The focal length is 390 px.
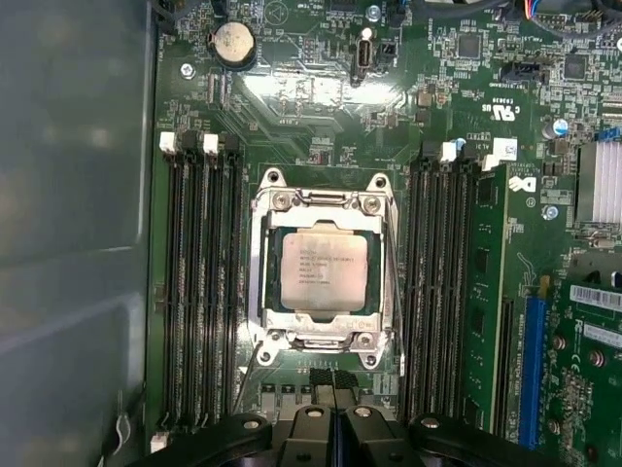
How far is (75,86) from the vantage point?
0.135 meters

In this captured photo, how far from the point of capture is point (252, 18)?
0.657 ft

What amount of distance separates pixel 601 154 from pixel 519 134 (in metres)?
0.040

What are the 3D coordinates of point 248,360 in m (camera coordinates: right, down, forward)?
(-0.033, 0.065, 0.205)

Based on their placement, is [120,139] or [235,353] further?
[235,353]

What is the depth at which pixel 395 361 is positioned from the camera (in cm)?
20.7

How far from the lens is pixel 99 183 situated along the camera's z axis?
0.155m

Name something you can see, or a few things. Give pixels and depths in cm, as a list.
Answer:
- green motherboard [292, 108]: 20.2 cm
- cpu [318, 273]: 19.7 cm

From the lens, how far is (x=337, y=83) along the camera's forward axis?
0.203 metres

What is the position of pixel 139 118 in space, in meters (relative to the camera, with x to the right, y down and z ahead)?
(-0.085, -0.060, 0.190)

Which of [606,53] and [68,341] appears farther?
[606,53]

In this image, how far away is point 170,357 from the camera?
20.2 cm

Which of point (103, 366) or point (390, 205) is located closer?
point (103, 366)

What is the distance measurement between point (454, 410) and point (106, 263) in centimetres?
18.9

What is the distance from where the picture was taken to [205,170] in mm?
197

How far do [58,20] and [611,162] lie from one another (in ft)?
0.824

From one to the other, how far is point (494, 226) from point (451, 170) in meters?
0.036

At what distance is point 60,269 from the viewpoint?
0.430 feet
